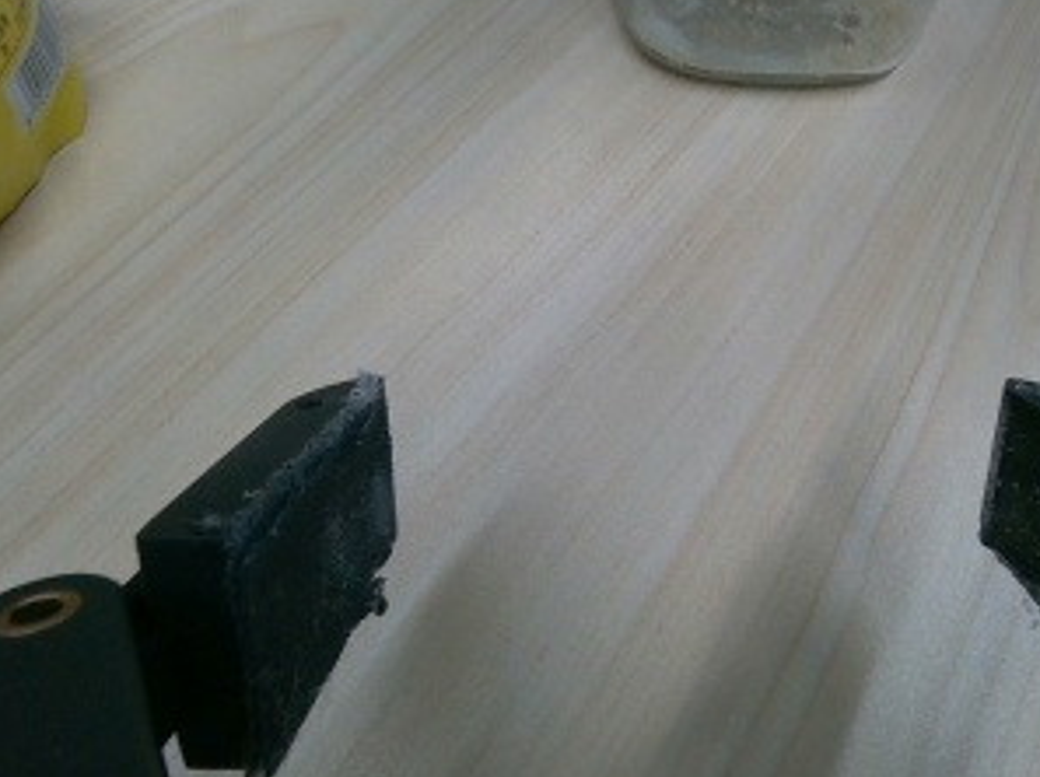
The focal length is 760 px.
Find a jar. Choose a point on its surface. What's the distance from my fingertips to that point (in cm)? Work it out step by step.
Where the fingertips would meet: at (693, 414), depth ≈ 11.2 cm
Jar: at (744, 15), depth ≈ 18.4 cm
Ahead = object depth - fingertip depth = 18.4 - 11.2 = 7.2 cm
Right of the fingertips ≈ 1.9 cm
Down from the fingertips ≈ -9.3 cm
Distance = sqrt(ahead^2 + right^2 + down^2) = sqrt(7.2^2 + 1.9^2 + (-9.3)^2) = 11.9 cm
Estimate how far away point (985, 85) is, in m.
0.184
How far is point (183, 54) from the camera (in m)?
0.169
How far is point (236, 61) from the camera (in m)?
0.169
